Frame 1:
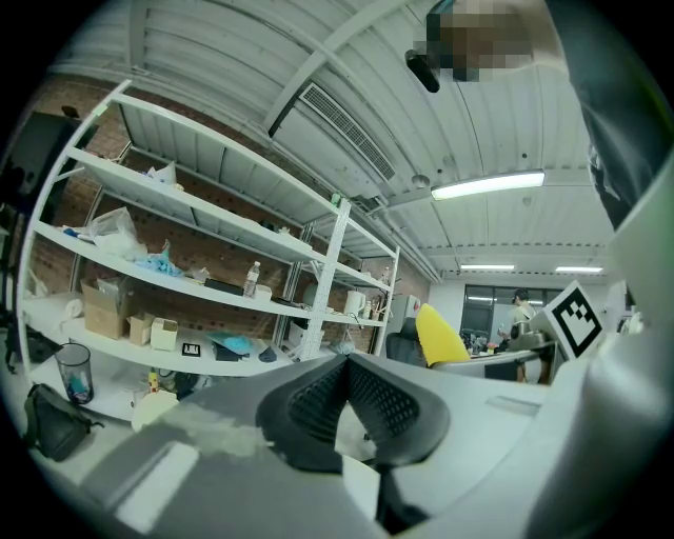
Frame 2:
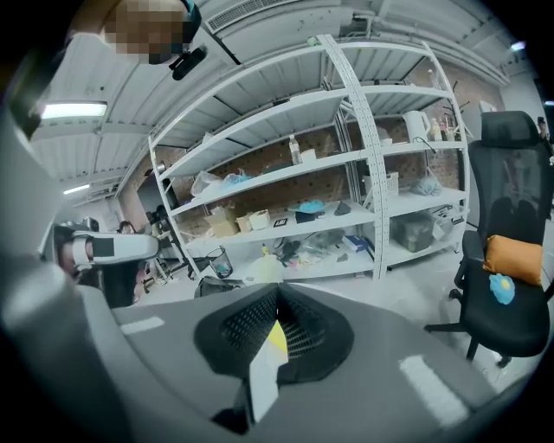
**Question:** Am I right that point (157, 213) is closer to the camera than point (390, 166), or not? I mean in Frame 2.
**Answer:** no

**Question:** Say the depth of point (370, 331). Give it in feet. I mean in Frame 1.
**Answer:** 8

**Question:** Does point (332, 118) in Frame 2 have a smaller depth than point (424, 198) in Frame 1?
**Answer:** yes

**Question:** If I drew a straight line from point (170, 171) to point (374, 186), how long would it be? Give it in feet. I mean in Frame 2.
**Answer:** 6

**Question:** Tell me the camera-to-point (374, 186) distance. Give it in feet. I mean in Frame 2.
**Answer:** 2

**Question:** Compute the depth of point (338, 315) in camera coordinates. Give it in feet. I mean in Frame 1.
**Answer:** 4

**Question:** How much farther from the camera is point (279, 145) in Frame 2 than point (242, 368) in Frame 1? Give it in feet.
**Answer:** 2

